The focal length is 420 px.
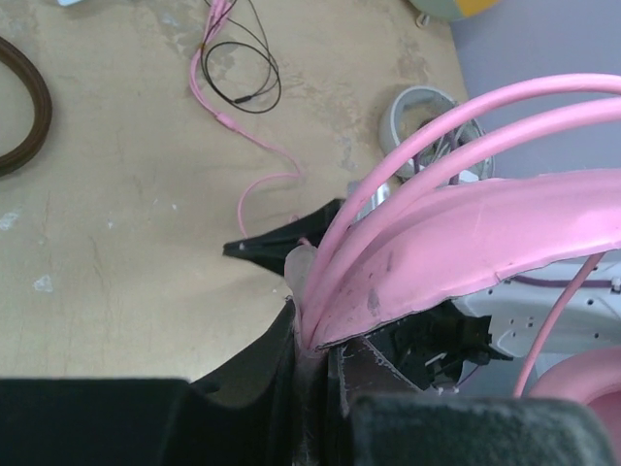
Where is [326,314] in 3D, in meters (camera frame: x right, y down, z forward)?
(0.004, 0.020, 0.105)

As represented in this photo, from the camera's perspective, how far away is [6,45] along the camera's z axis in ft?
1.372

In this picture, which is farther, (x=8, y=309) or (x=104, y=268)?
(x=104, y=268)

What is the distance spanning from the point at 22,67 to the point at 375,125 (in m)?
0.471

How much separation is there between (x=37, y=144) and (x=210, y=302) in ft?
0.791

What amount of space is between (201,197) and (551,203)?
47.4 centimetres

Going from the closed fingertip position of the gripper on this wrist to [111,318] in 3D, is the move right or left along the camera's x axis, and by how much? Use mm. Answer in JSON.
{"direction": "left", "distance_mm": 217}

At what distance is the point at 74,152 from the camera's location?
1.521 ft

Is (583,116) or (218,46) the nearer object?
(583,116)

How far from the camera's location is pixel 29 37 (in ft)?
1.495

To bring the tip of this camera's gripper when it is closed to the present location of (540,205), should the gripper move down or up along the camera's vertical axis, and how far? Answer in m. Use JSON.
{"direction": "up", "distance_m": 0.033}

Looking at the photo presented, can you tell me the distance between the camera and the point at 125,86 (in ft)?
1.633

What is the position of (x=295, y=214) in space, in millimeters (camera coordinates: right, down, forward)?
(-20, -26, 594)

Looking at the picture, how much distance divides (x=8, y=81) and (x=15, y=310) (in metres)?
0.228

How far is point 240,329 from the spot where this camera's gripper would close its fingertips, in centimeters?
40.7

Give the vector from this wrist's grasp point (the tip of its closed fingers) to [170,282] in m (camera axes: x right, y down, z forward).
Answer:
(-0.166, 0.031, 0.349)

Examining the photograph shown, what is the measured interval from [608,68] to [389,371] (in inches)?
31.39

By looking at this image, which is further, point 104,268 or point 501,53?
point 501,53

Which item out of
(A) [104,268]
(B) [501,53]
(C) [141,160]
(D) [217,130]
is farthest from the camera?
(B) [501,53]

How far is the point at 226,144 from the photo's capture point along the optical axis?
55.4cm

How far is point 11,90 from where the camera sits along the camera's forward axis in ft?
1.450

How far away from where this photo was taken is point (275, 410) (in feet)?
0.198

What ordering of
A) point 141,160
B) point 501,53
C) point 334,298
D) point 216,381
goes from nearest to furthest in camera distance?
1. point 216,381
2. point 334,298
3. point 141,160
4. point 501,53

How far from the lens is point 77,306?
0.448 m

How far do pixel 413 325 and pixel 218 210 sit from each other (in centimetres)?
35.6

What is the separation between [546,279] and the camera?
0.395m

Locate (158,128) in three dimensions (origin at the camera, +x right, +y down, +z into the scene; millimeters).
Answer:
(-179, -124, 512)
